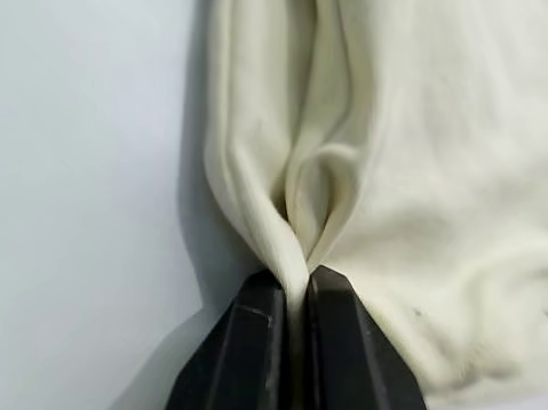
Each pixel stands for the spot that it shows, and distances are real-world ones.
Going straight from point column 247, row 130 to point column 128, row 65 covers three centimetres.
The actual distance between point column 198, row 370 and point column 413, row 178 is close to eight centimetres.
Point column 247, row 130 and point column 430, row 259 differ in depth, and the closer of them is point column 247, row 130.
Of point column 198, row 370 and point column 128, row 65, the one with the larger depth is point column 128, row 65.
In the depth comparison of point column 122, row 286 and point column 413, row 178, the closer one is point column 122, row 286.
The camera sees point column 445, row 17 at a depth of twelve centimetres.
